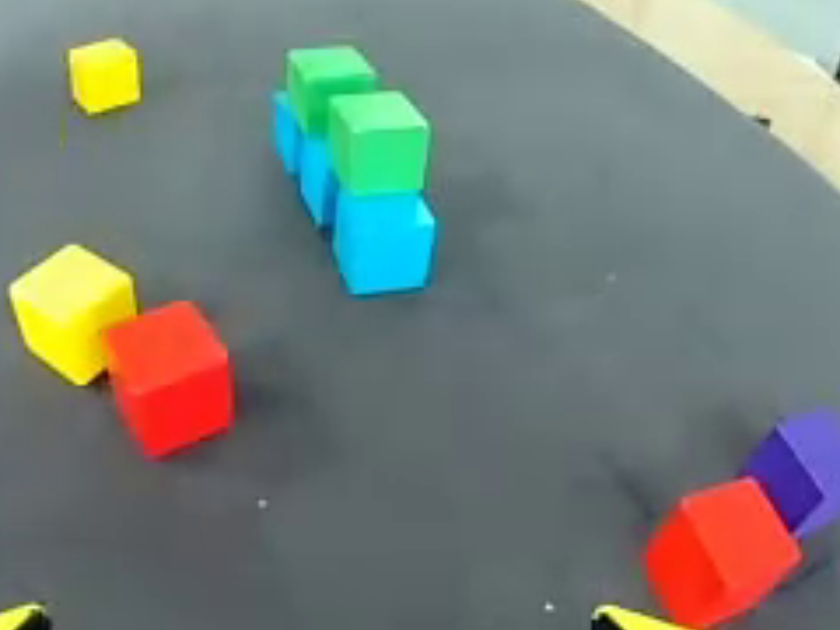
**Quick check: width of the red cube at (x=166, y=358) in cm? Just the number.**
3.4

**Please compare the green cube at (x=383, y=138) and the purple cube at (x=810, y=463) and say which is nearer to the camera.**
purple cube

